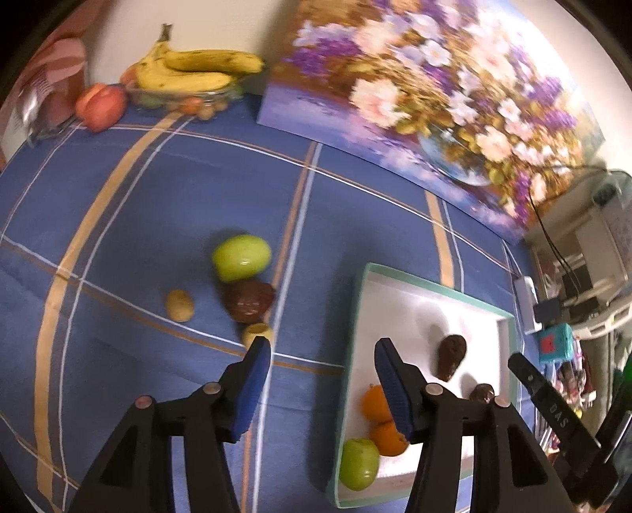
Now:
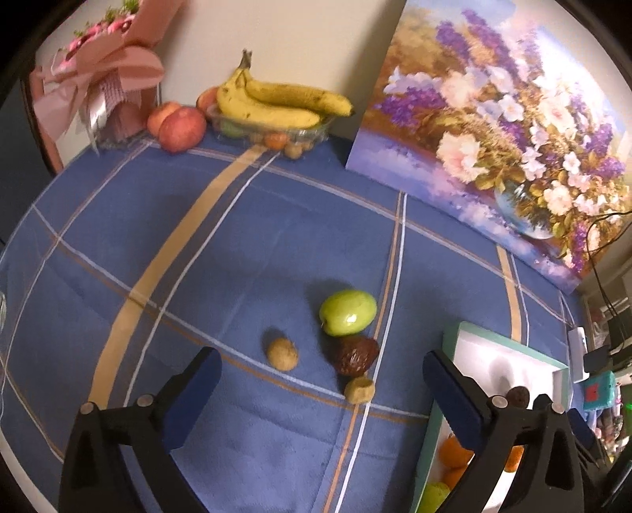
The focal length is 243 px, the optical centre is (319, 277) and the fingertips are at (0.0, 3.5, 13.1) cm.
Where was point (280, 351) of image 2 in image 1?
[174, 301]
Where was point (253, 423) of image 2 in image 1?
[160, 378]
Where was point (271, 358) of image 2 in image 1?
[168, 310]
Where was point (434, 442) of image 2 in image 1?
[347, 394]
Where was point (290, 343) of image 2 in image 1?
[184, 292]
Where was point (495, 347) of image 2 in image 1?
[421, 292]
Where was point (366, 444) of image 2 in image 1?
[275, 396]
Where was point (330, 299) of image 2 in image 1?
[222, 246]
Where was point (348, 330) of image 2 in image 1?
[239, 276]
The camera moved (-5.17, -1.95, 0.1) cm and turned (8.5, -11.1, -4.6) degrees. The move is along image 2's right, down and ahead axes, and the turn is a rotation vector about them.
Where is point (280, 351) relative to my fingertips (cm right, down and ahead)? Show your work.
Same point in image 1: (174, 301)
Lens distortion: too large to triangulate
Depth ~ 17.7 cm
Right of the camera ~ -3.0 cm
Down from the camera ~ 5.6 cm
From the fingertips = (right, down, depth) - fingertips = (-3.0, 5.6, 17.7) - (0.0, 3.5, 13.1) = (-3.0, 2.1, 4.6) cm
Would the fingertips close on that exact spot? no
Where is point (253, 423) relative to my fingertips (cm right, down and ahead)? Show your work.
Same point in image 1: (160, 378)
Lens distortion: too large to triangulate
Depth ~ 16.2 cm
Right of the camera ~ -5.2 cm
Down from the camera ~ 11.6 cm
From the fingertips = (right, down, depth) - fingertips = (-5.2, 11.6, 16.2) - (0.0, 3.5, 13.1) = (-5.2, 8.1, 3.1) cm
Would the fingertips close on that exact spot? no
